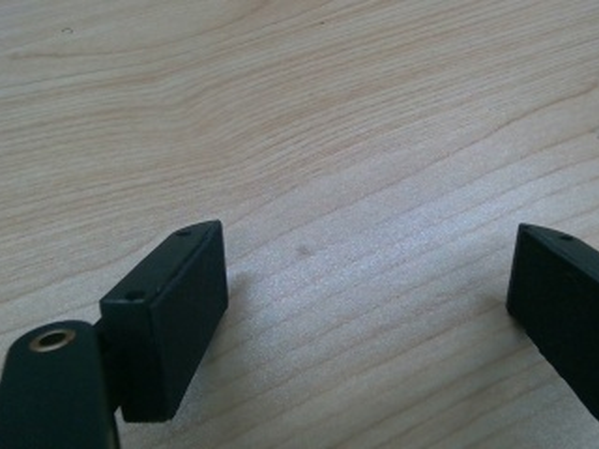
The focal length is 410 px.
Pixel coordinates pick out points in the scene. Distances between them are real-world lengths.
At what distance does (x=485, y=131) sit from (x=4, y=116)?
0.161 metres

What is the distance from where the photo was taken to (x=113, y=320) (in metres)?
0.064

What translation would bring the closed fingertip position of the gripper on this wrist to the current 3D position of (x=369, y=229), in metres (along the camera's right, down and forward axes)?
(0.002, -0.006, 0.003)

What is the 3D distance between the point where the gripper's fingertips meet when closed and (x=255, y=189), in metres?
0.038

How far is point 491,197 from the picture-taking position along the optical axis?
11.8 cm

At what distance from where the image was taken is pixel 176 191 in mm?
126

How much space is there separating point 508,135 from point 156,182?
11.4cm

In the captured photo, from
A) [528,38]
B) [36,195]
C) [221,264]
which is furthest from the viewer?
[528,38]

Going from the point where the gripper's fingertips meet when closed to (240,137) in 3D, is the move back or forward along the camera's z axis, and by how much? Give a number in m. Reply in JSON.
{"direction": "forward", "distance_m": 0.022}

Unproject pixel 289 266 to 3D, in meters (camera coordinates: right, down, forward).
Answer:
(-0.003, 0.012, 0.112)

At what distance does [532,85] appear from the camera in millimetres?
139

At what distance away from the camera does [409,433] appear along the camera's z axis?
0.090 meters

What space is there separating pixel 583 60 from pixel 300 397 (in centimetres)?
15.5

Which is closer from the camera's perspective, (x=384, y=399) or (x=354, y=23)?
(x=384, y=399)

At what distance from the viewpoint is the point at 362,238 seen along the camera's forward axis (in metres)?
0.114

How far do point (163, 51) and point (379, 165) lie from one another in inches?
3.70

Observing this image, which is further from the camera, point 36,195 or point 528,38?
point 528,38

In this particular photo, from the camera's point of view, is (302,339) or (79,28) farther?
(79,28)

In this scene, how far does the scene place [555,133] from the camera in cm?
12.8

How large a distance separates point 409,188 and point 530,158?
0.042 m

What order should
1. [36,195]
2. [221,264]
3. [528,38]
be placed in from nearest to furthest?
[221,264], [36,195], [528,38]

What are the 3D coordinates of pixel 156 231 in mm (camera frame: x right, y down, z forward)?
(-41, 2, 119)

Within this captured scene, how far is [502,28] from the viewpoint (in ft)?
0.505

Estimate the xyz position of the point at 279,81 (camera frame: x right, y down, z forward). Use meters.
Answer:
(-0.007, -0.051, 0.146)

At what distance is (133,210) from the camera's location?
0.405 feet

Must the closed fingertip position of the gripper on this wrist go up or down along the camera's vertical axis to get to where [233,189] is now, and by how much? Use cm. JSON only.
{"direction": "up", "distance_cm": 1.8}

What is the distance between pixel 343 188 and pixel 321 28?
7.5 centimetres
